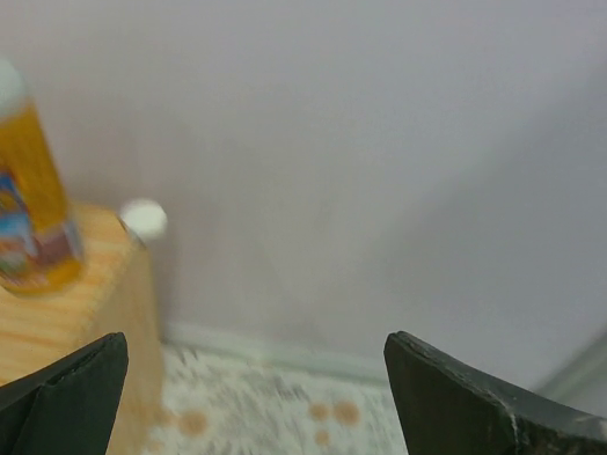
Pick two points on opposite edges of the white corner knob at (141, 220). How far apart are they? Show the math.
True size ≈ 3.6 cm
Edges: (127, 230), (161, 208)
Size in the image = sqrt((161 - 127)^2 + (230 - 208)^2) = 40 px
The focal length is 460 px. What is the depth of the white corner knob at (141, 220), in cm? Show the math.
Distance = focal length * true size / size in the image = 460 * 3.6 / 40 = 41.4 cm
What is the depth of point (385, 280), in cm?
57.6
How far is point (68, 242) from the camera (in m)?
0.321
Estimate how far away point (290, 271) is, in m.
0.585
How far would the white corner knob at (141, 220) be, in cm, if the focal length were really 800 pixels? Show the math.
Distance = focal length * true size / size in the image = 800 * 3.6 / 40 = 72.0 cm
